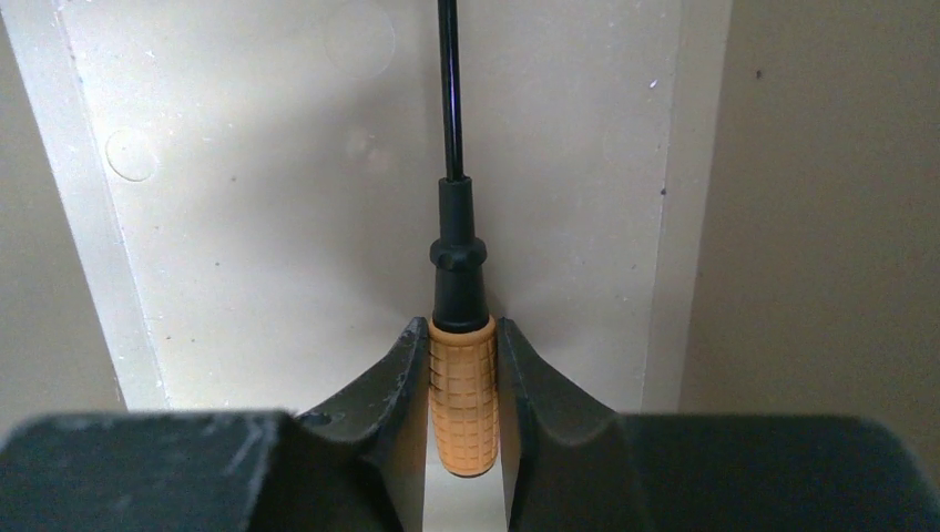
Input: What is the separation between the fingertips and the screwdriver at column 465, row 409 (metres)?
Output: 0.025 m.
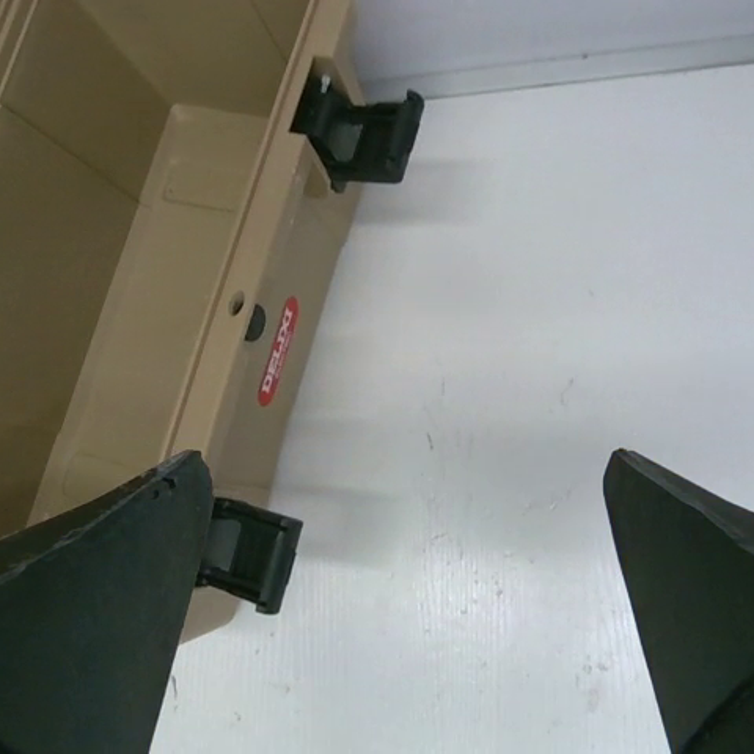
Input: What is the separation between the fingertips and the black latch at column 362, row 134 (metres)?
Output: 0.318 m.
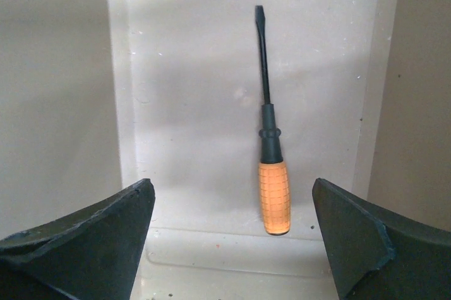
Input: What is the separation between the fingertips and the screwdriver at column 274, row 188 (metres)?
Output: 0.052 m.
